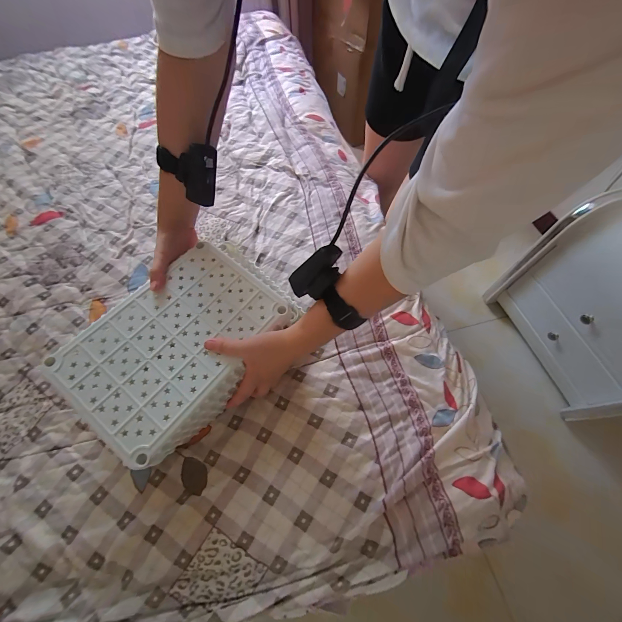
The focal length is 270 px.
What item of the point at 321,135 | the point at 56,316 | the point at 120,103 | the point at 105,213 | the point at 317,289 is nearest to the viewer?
the point at 317,289

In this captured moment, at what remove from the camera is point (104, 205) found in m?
0.619

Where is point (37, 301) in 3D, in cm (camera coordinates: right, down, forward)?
(-52.2, -1.8, 51.8)

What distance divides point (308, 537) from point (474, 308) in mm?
987

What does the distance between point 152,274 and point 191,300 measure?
0.225ft

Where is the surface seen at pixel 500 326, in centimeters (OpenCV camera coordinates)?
(70.2, 5.8, 100.6)

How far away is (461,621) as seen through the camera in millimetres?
815

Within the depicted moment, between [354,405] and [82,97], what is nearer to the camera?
[354,405]

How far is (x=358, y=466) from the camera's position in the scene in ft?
1.213

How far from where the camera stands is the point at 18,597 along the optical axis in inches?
13.74

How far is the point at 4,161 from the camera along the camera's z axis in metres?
0.702

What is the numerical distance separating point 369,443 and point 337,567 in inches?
5.67

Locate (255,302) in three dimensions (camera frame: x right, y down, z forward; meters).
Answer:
(-0.081, -0.012, 0.397)

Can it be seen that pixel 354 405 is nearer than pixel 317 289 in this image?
No

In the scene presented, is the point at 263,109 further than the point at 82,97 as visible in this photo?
No

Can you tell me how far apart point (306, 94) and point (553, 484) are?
132.4 cm

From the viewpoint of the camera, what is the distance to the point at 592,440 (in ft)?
2.640

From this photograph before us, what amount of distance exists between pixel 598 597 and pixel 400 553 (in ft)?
2.643

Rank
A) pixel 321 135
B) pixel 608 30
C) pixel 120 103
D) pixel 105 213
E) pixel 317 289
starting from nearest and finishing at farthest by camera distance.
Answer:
1. pixel 608 30
2. pixel 317 289
3. pixel 105 213
4. pixel 321 135
5. pixel 120 103

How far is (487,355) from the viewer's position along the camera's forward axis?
1.007 metres

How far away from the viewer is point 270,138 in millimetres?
687

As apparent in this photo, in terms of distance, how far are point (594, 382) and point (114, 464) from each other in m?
1.076

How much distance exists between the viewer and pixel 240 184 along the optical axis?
63.4 cm
